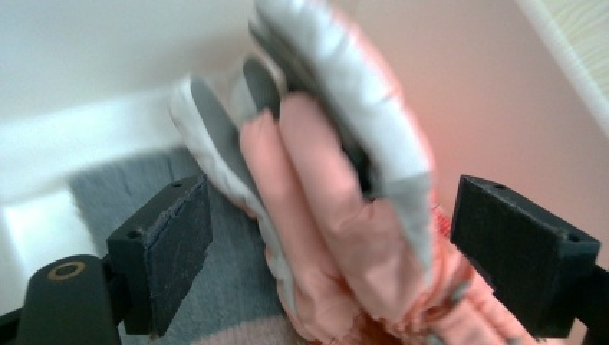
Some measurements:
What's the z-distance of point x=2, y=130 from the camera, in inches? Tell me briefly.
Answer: Roughly 7.0 inches.
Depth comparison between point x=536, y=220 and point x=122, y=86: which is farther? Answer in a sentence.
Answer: That's point x=122, y=86.
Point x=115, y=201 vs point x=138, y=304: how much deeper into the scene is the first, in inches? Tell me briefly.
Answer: 4.7 inches.
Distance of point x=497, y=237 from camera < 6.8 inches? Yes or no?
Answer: yes
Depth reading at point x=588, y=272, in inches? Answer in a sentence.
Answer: It's roughly 2.6 inches from the lens.
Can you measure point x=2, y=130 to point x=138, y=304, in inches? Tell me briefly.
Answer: Looks like 7.2 inches.
